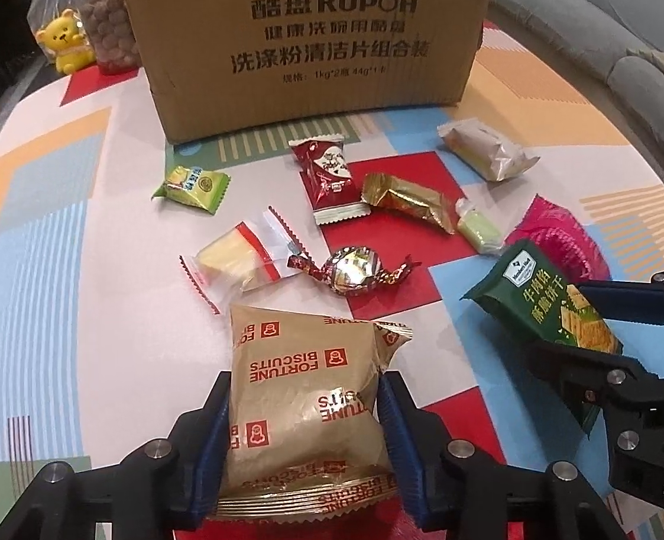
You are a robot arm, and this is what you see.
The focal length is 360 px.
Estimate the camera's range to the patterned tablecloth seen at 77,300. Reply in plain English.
Maybe 6.6in.
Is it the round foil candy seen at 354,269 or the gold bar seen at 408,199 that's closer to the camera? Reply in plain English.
Looks like the round foil candy.
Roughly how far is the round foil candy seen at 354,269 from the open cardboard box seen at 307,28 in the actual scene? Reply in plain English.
Approximately 5.8in.
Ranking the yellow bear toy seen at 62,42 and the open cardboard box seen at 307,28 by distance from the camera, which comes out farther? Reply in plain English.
The yellow bear toy is further away.
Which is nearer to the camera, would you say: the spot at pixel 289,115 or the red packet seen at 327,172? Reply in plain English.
The red packet seen at 327,172, by the look of it.
